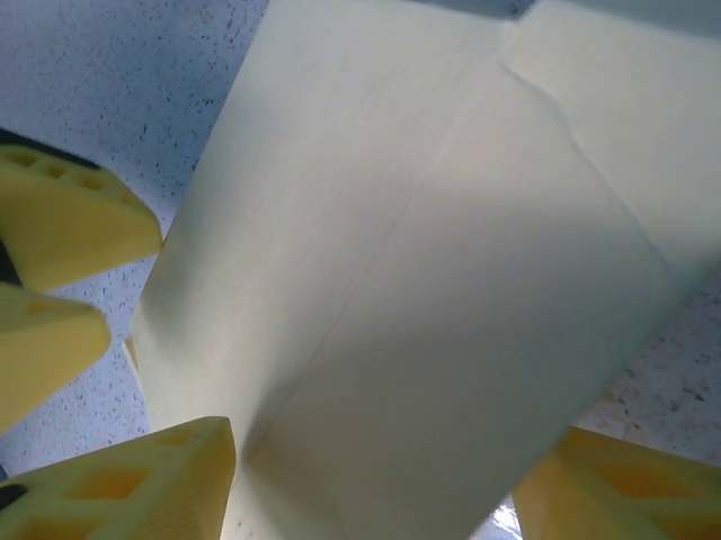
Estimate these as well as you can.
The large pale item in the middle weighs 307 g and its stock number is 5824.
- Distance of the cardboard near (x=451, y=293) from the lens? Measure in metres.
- About 0.077 m.
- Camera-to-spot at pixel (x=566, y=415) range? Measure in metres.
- About 0.063 m.
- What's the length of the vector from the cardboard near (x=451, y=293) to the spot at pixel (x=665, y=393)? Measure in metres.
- About 0.067 m.
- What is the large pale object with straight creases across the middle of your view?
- Folded cardboard or stiff paper
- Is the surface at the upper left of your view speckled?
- Yes, the surface there is covered in small specks.
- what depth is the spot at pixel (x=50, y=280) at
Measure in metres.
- About 0.168 m.
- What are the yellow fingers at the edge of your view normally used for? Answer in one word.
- Gripping
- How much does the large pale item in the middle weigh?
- The large pale item weighs 307 g.
